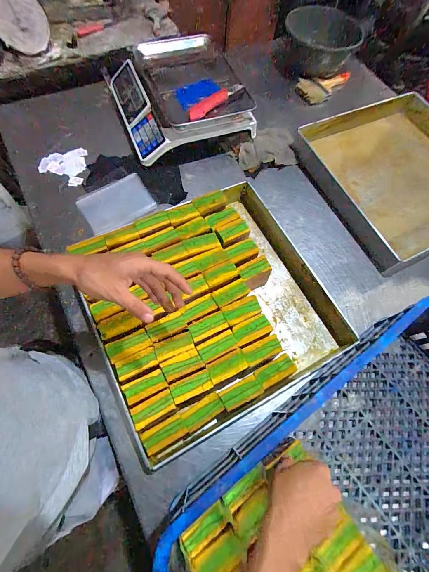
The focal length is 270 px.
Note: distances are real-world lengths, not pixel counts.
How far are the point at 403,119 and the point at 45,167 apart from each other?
43.36 inches

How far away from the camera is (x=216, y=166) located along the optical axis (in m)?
0.757

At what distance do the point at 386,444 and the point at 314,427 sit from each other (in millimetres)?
137

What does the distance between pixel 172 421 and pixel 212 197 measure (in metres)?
0.475

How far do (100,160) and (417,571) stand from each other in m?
1.080

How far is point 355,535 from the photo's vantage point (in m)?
0.391

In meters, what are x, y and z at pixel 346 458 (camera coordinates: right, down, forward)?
(0.244, 0.320, 0.495)

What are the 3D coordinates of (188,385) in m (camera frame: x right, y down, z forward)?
(-0.045, 0.175, 0.469)

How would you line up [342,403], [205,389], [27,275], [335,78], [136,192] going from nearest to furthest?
[27,275] < [205,389] < [342,403] < [136,192] < [335,78]

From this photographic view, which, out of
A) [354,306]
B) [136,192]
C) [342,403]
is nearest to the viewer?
[342,403]

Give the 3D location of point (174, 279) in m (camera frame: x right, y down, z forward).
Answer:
(-0.054, -0.009, 0.360)

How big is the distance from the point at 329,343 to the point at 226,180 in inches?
20.31

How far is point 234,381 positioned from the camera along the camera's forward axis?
475 millimetres

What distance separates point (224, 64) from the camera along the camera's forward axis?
77.5 centimetres

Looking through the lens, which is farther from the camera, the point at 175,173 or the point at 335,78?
the point at 335,78

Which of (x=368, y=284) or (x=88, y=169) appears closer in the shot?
(x=368, y=284)

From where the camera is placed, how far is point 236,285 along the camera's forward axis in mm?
547

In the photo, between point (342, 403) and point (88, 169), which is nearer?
point (342, 403)

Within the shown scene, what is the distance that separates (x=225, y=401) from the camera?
0.462 meters

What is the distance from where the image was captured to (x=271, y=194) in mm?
743

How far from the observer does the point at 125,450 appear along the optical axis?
488 mm

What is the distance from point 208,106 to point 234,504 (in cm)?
83.8

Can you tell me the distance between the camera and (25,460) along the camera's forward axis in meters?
0.278
